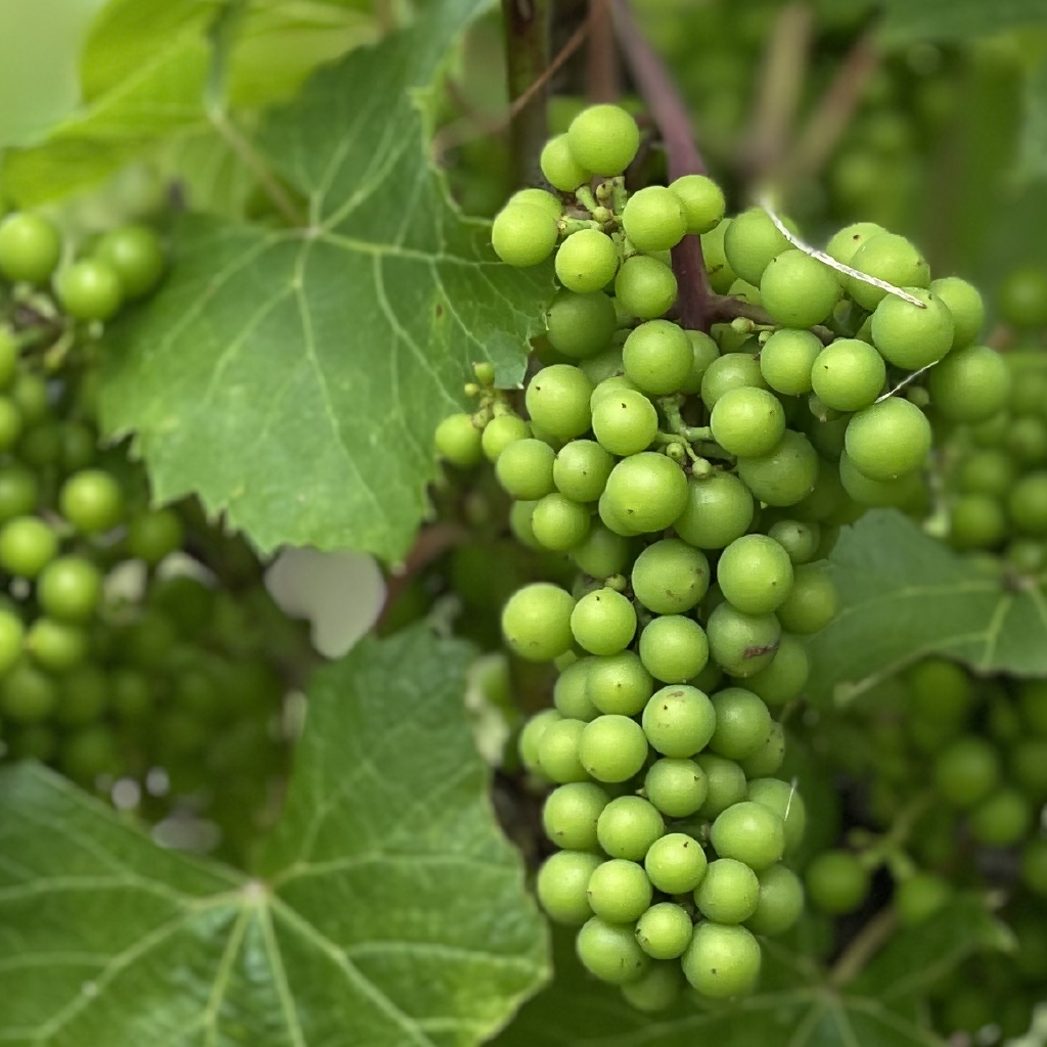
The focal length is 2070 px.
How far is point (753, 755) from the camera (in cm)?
30.3
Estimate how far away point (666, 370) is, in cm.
29.2
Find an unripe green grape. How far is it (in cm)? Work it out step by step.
Location: (888, 439)
Opposite edges: (847, 455), (928, 423)
Size in the image = √((928 - 847)² + (455 - 423)²) = 87 px
Actual size ≈ 1.2 cm
Distance from the camera = focal length · actual size / size in the image = 2070 · 1.2 / 87 = 28.6 cm
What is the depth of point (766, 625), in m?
0.295
